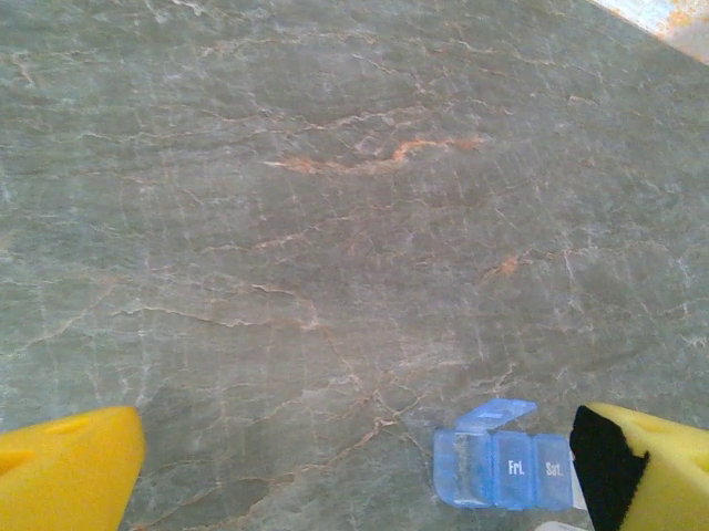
The box @ x=504, y=470 sits 24.4 cm from the camera.
Looking at the surface at x=260, y=449 and the surface at x=455, y=121, the camera sits closer to the surface at x=260, y=449.
The distance from the camera to the surface at x=226, y=422 is 21.7 cm.
